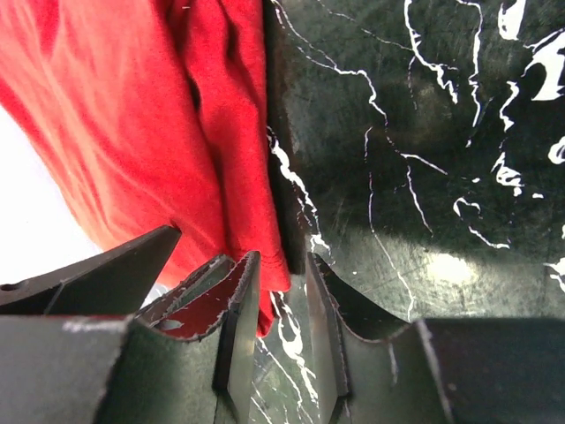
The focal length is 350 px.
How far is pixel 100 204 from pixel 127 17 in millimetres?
135

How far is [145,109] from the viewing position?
0.155 meters

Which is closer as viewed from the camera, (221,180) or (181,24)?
(181,24)

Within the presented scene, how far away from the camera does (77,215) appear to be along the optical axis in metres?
0.297

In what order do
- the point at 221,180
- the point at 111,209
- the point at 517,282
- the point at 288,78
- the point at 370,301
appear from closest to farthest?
the point at 370,301 → the point at 517,282 → the point at 288,78 → the point at 221,180 → the point at 111,209

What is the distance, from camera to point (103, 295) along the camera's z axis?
0.572 feet

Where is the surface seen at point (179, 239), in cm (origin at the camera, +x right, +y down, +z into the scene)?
(-6.3, 1.4, 20.6)

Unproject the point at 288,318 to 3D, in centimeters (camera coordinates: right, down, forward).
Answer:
(0.1, 6.6, 22.1)

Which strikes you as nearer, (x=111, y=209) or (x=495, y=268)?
(x=495, y=268)

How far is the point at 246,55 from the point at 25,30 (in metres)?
0.154

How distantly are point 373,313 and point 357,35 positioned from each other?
94mm

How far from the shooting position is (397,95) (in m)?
0.120

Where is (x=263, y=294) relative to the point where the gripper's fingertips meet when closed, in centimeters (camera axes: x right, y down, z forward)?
(-1.2, 3.0, 6.7)

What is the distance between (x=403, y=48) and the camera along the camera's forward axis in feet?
0.369

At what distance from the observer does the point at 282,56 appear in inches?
5.66

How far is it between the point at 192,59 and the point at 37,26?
4.73 inches

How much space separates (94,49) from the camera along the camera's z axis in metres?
0.161

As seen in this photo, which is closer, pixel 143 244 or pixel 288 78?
pixel 288 78

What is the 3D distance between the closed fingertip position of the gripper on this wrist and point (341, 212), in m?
0.035

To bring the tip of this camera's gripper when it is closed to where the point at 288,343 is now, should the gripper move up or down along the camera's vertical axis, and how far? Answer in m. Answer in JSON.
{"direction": "down", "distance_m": 0.067}

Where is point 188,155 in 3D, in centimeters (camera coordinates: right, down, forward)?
(-4.5, -2.8, 15.9)

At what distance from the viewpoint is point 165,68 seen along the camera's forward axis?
0.139 m

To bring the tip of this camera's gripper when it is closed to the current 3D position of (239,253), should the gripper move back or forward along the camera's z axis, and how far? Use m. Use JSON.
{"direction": "forward", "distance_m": 0.038}

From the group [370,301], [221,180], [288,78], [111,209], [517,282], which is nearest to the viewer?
[370,301]

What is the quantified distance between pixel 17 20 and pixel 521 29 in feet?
0.834

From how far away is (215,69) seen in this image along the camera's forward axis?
0.458 ft

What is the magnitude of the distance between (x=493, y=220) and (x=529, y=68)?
4.8cm
